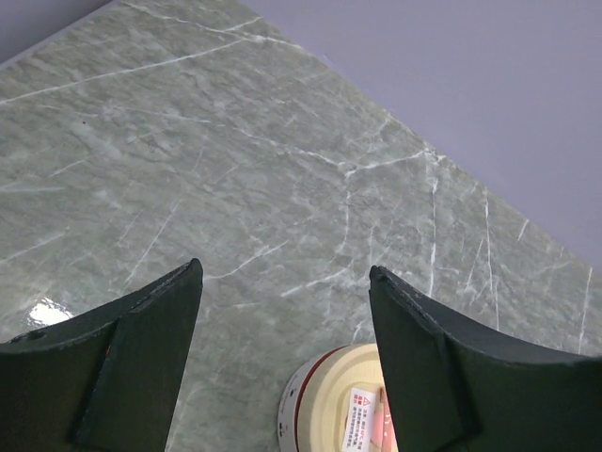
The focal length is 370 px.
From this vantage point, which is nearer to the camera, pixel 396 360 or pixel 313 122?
pixel 396 360

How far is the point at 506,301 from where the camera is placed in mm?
479

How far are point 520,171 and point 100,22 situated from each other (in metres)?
0.572

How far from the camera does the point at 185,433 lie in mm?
263

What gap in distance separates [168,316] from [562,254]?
0.665m

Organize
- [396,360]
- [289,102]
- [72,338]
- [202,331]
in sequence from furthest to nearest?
[289,102]
[202,331]
[396,360]
[72,338]

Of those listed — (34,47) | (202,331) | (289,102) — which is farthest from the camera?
(289,102)

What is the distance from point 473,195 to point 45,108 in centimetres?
53.6

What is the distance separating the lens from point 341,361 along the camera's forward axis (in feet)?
0.854

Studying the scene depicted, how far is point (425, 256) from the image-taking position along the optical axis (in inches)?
17.60

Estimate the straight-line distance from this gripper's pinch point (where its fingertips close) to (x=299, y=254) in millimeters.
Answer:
220

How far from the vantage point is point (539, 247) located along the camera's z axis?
0.567 m

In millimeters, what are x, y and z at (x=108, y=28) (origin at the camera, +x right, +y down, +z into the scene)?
(-200, -209, 381)

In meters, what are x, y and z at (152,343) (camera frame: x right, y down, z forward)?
(-0.041, 0.032, 0.102)

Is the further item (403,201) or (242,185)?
(403,201)

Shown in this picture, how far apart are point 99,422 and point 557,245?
0.694m

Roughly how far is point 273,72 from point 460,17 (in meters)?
0.229

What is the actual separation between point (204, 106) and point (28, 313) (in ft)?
0.824

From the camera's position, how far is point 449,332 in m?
0.079

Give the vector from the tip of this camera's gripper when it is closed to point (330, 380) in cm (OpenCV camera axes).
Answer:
(2.7, 8.7, 10.2)

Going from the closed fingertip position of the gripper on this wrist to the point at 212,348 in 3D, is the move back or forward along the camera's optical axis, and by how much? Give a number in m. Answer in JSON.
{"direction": "forward", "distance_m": 0.146}

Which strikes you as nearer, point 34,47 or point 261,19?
point 34,47

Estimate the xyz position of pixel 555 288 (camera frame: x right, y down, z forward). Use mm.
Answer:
(379, 89, 540)

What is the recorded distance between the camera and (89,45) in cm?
36.4

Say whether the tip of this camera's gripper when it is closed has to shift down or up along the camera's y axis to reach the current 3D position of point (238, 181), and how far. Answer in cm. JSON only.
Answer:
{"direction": "up", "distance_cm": 6.5}

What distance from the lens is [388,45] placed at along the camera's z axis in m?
0.476

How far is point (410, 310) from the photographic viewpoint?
95mm
